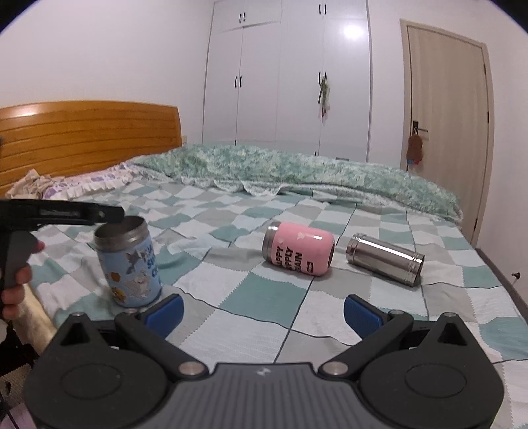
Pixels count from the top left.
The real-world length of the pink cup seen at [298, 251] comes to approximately 5in.
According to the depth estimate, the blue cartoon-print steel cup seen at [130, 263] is 11in from the camera.
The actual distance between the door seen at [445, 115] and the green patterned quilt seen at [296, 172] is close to 66in.
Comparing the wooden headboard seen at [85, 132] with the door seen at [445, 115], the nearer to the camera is the wooden headboard.
